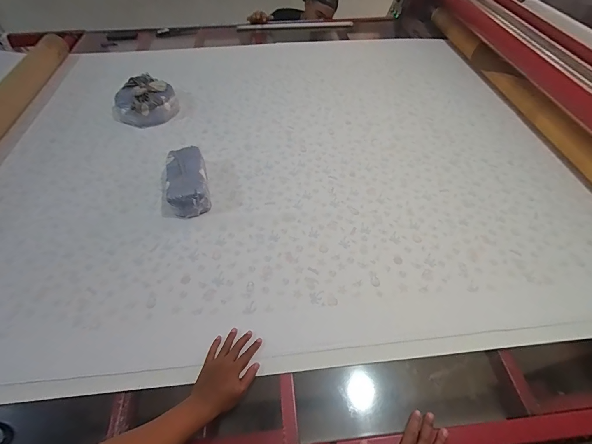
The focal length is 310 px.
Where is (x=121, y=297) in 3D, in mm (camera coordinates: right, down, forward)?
(-435, 187, 784)

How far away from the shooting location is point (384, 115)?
4.242ft

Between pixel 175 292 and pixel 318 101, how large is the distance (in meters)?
0.992

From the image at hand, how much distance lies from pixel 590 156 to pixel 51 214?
1760 mm

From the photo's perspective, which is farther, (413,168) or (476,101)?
(476,101)

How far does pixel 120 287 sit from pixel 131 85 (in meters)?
0.928

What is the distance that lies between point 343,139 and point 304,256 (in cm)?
55.0

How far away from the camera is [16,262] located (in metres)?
0.844

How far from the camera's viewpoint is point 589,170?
1.057 meters

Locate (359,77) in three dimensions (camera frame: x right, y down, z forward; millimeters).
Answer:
(310, -705, 1535)

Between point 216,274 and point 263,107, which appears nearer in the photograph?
point 216,274

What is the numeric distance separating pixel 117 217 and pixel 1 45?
6.681ft

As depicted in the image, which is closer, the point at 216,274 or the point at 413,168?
the point at 216,274

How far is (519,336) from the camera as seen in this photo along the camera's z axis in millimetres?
695

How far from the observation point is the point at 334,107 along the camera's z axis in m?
1.334

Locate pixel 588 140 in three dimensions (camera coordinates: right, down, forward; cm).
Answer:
(100.4, -28.1, 108.2)

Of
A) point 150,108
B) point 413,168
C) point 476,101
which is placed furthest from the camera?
point 476,101

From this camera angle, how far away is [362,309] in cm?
75.0

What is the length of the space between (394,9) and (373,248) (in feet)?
6.789

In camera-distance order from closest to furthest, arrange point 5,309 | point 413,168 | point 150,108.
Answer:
1. point 5,309
2. point 413,168
3. point 150,108

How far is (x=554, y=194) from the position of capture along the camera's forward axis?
1006 mm

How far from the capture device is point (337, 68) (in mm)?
1615

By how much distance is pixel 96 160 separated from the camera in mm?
1137
